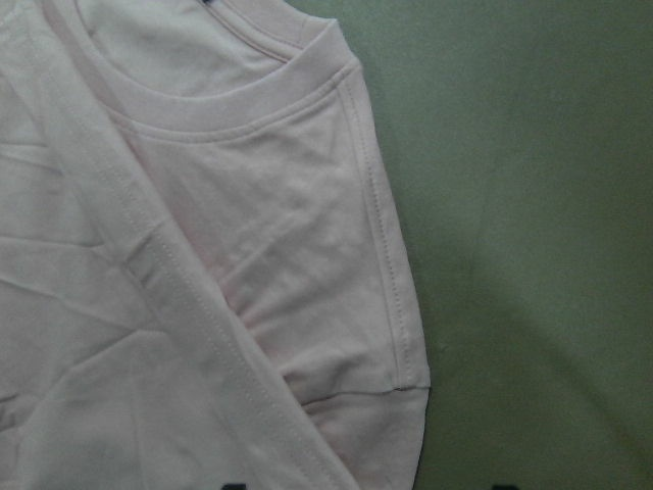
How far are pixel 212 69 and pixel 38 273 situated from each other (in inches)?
4.64

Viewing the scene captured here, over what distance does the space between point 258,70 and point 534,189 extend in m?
0.125

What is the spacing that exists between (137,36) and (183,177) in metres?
0.070

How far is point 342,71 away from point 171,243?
0.101m

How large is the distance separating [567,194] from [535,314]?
0.159 ft

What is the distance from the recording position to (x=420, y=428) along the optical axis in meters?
0.180

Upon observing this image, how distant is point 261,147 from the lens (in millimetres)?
201

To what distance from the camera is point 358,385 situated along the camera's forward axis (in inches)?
7.25

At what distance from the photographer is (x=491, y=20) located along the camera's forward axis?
19.4cm

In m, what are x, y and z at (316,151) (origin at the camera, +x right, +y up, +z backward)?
(-0.005, 0.039, -0.198)

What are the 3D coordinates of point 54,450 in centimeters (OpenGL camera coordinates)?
(-11.4, -8.6, -19.6)

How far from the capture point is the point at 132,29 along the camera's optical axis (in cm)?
21.4

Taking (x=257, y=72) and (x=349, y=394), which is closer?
(x=349, y=394)

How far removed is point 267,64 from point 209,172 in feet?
0.173

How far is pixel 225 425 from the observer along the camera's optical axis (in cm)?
18.8

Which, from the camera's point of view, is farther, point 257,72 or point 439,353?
point 257,72

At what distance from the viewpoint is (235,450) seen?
18.7cm

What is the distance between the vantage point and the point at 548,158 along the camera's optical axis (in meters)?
0.185

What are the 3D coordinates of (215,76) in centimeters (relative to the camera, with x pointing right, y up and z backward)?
(-4.9, 7.4, -20.8)

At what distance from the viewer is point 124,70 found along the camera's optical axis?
8.42 inches
